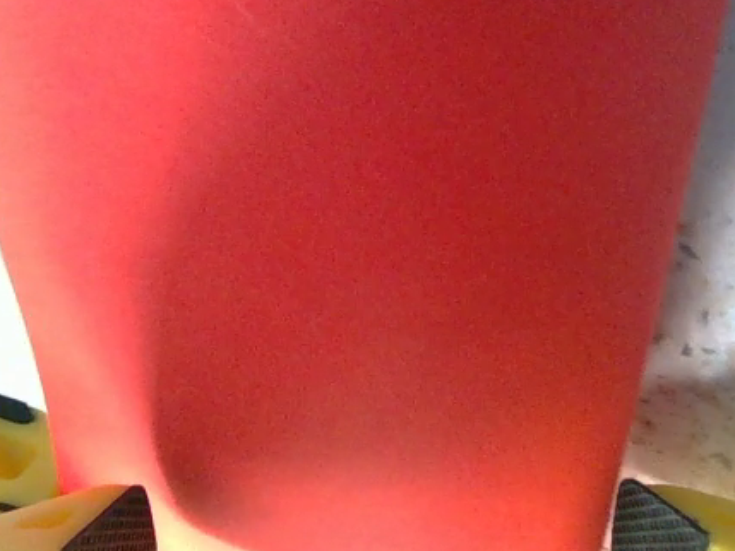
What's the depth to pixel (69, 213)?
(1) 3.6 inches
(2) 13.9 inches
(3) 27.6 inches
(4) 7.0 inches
1
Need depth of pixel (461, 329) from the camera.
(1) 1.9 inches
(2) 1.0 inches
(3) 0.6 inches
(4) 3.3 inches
4
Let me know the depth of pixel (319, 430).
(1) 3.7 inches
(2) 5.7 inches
1
